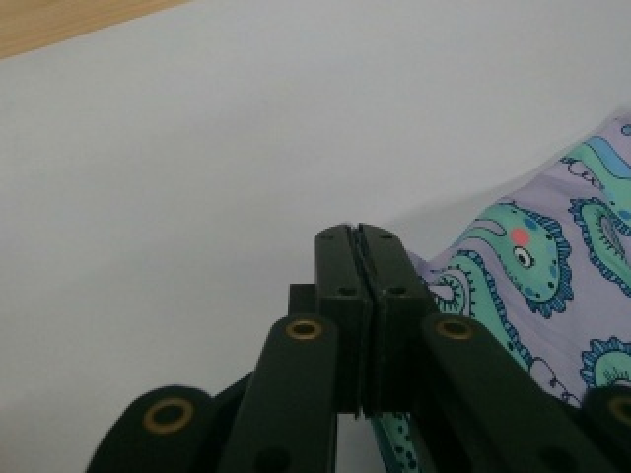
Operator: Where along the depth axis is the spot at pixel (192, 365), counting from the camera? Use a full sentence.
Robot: From the viewpoint of this photo, the spot at pixel (192, 365) is 17.3 centimeters away.
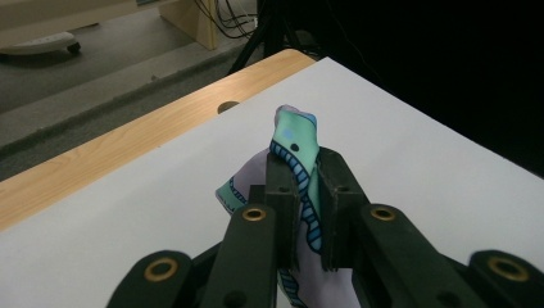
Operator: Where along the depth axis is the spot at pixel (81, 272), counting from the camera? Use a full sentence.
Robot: From the viewpoint of this photo, the spot at pixel (81, 272) is 29.6 centimeters away.
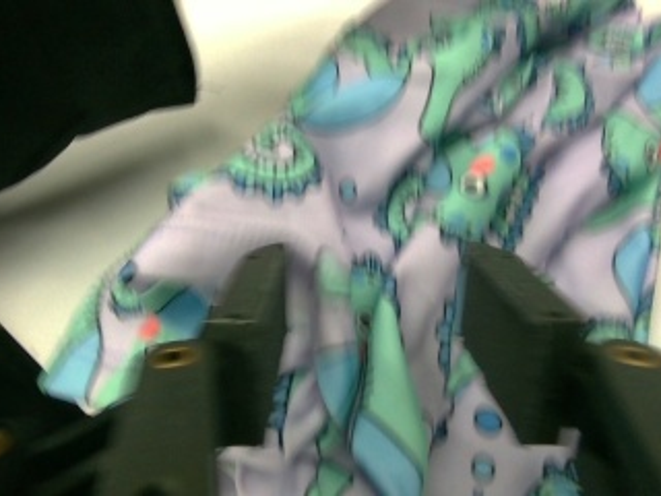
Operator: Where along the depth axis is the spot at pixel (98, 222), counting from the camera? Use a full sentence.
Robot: From the viewpoint of this photo, the spot at pixel (98, 222) is 19.6 centimeters away.
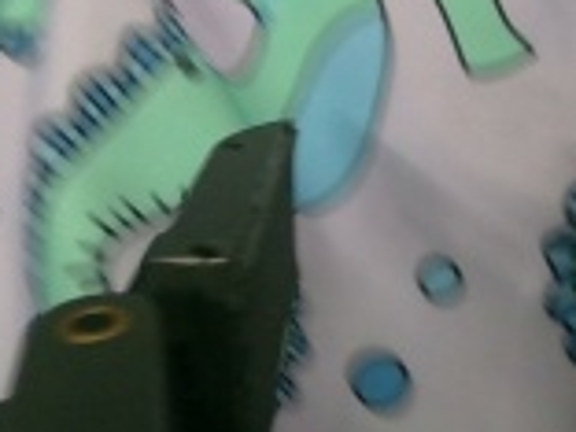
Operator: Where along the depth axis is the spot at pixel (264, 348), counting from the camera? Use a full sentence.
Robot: From the viewpoint of this photo, the spot at pixel (264, 348) is 7.9 centimeters away.
